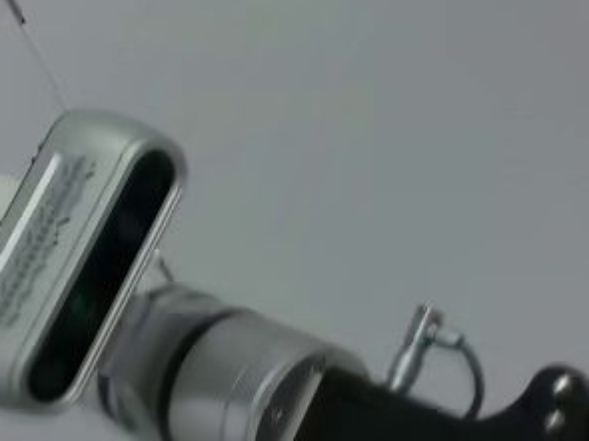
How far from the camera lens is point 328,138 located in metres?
0.838

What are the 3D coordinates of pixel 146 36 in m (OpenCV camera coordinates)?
(-0.100, -0.125, 0.814)

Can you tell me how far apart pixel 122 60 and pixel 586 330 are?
1.244 feet

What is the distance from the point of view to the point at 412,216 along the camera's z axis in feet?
2.793

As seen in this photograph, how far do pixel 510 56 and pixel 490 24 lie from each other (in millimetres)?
27

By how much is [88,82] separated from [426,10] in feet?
0.780

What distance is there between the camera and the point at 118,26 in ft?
2.658

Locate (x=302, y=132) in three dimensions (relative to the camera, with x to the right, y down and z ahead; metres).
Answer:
(0.006, -0.061, 0.835)

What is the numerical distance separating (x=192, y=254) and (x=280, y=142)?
98 millimetres

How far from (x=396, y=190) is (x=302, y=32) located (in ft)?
0.421

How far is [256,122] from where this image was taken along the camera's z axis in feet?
2.722

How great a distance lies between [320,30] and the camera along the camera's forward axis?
2.723 ft

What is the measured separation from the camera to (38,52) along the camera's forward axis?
805 mm

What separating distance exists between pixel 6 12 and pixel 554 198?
0.400 meters

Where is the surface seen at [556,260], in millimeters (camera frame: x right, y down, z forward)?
(186, 28, 867)

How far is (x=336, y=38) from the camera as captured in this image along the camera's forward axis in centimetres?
83.2

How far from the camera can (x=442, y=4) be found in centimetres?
84.0

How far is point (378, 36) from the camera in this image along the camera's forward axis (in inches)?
32.90
